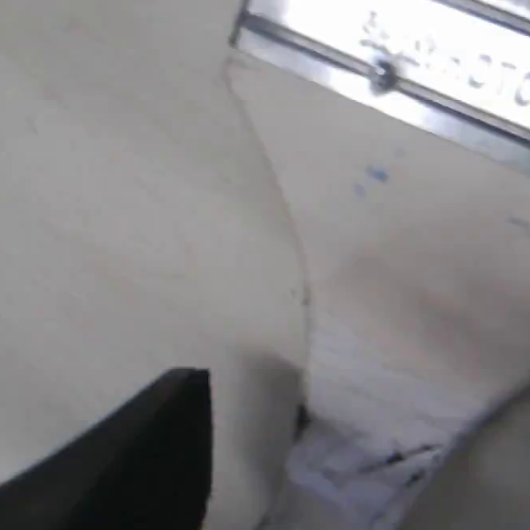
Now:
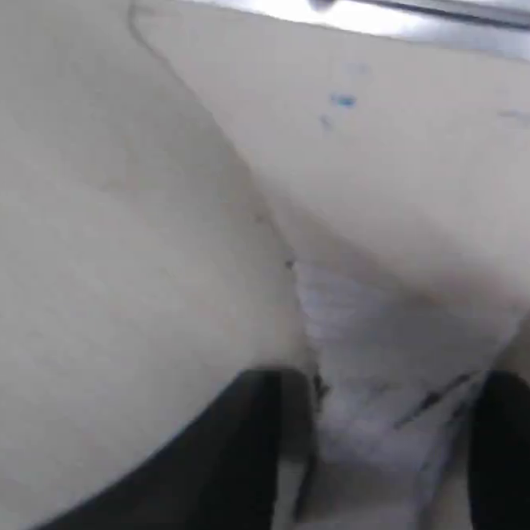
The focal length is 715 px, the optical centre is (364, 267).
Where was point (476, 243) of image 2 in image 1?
[474, 313]
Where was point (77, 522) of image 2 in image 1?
on the gripper
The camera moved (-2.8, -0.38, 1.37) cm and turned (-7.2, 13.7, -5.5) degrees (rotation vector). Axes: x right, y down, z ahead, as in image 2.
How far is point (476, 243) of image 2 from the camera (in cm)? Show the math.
Match in image 1: (474, 313)
Lens distortion: small
Without the rotation = (474, 313) rotated by (7.2, -13.7, 5.5) degrees = (301, 225)
Shift in x = 301 - 476 = -175 px
Pixels from centre = 301 - 364 = -63 px
Depth = (focal length · move right - pixels from centre · move ahead) / shift = (715 · (-2.8) - (-63) · 1.37) / (-175) = (-2002 - (-86.31)) / (-175) = -1915.69 / (-175) = 10.9 cm
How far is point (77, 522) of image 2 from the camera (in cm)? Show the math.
Match in image 1: it moves with the camera, so can't triangulate
Depth ≈ 7.1 cm
